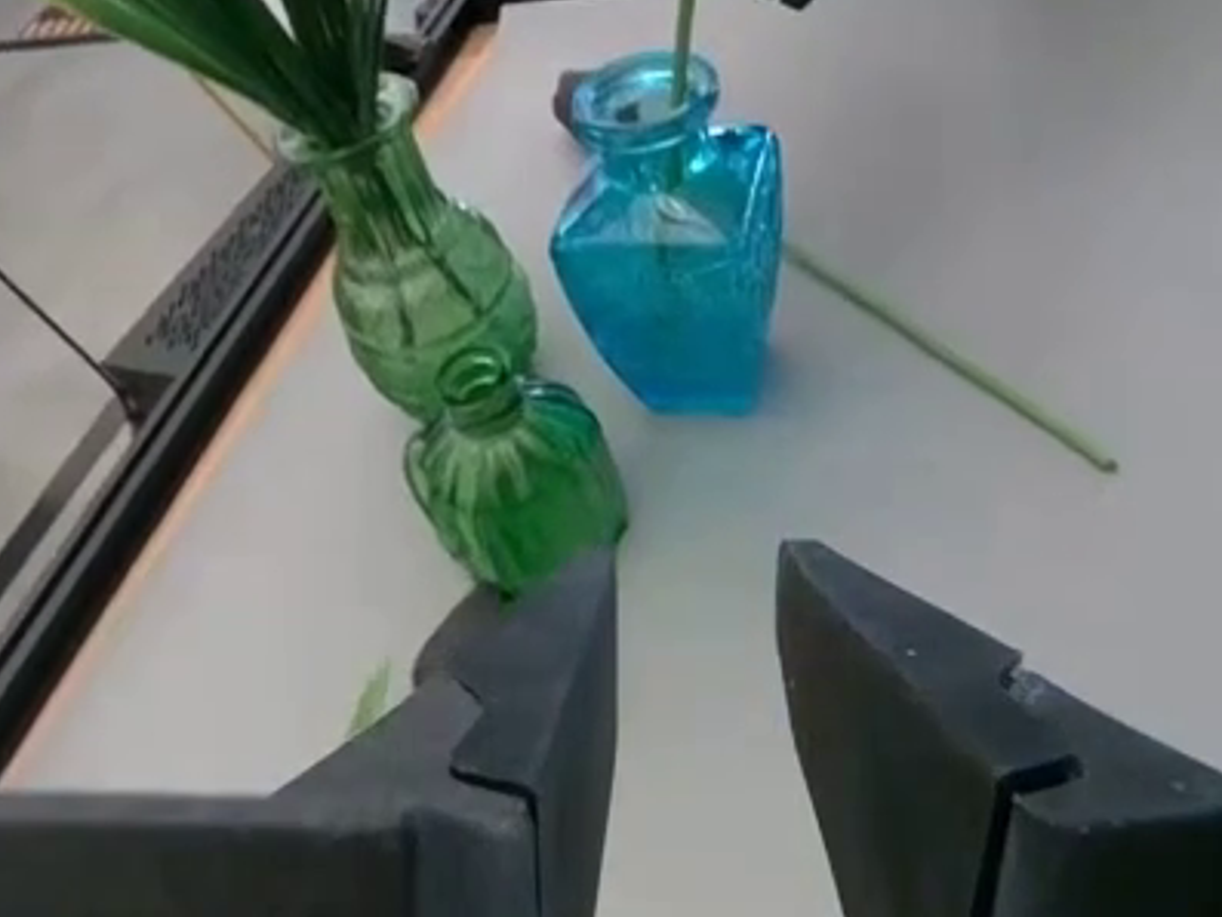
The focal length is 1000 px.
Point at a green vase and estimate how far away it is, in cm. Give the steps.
Position in the image: (512, 472)
Edge pixels: (423, 510), (592, 416)
Apparent size = √((592 − 423)² + (510 − 416)²) = 193 px
Real size ≈ 6.4 cm
Distance = focal length × real size ÷ apparent size = 1000 × 6.4 ÷ 193 = 33.2 cm
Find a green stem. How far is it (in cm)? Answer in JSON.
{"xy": [921, 340], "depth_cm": 38.5}
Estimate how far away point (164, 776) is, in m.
0.34
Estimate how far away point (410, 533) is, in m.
0.39
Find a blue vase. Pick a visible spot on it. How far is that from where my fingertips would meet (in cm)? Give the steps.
Where the fingertips would meet: at (697, 606), depth ≈ 11.0 cm
Blue vase: at (669, 232), depth ≈ 31.9 cm
Forward = object depth − fingertip depth = 31.9 − 11.0 = 20.9 cm
Right of the fingertips ≈ 1.0 cm
Down from the fingertips ≈ -8.3 cm
Straight-line distance = √(forward² + right² + down²) = √(20.9² + 1.0² + (-8.3)²) = 22.5 cm
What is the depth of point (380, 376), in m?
0.38
